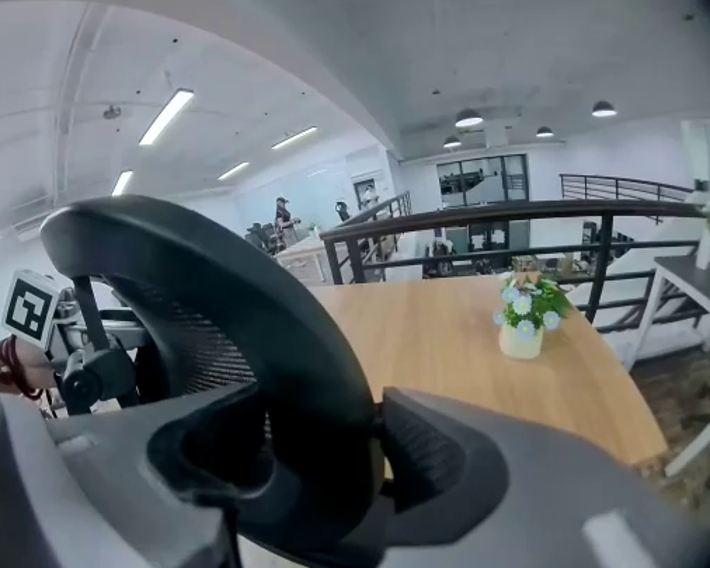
Which of these is closer to the viewer: the spot at pixel [432, 366] or the spot at pixel [503, 394]?
(1) the spot at pixel [432, 366]
(2) the spot at pixel [503, 394]
2
Depth of the spot at pixel [247, 97] from the viewer?
(1) 2.95 meters
(2) 1.67 meters
(3) 0.94 meters
(4) 5.23 meters
1
Quick one: depth of the spot at pixel [246, 101]?
(1) 5.94 meters
(2) 3.05 meters
2
